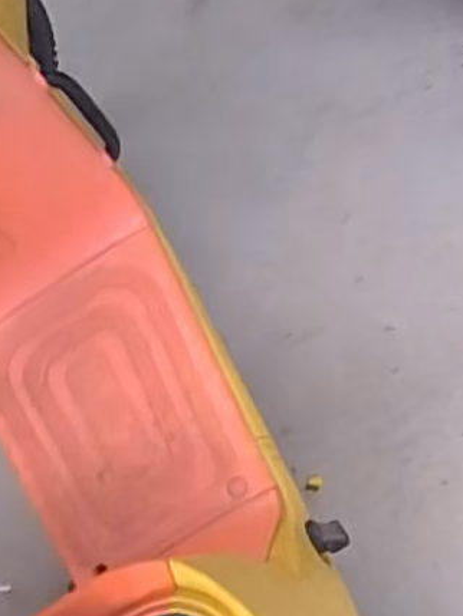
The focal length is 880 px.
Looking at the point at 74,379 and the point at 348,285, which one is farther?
the point at 348,285

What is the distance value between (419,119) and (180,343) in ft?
2.02

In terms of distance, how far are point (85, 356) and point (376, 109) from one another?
2.094 ft

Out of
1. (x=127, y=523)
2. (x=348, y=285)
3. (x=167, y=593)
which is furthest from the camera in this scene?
(x=348, y=285)

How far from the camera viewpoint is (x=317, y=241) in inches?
52.09

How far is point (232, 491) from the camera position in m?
0.91

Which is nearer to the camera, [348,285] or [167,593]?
[167,593]

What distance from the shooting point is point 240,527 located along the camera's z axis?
901 mm

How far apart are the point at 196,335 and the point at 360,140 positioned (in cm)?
53.4

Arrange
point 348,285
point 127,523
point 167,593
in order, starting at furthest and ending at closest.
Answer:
point 348,285 → point 127,523 → point 167,593

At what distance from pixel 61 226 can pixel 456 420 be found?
0.60m

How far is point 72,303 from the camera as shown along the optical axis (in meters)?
1.02

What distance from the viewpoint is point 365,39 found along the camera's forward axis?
1.40 m

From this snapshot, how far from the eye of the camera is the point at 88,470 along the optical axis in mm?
989

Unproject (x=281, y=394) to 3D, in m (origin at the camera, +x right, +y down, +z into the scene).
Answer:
(0.072, 0.123, 1.263)

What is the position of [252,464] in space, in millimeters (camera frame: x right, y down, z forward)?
(22, 162, 917)

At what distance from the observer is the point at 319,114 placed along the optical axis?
1376 millimetres

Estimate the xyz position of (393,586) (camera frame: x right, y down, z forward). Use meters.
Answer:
(0.212, 0.364, 1.146)

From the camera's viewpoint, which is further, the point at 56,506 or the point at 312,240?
the point at 312,240

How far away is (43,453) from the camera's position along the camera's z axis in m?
1.02

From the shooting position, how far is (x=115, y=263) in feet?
3.35

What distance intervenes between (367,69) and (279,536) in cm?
81.4

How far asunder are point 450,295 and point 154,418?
52.7 centimetres
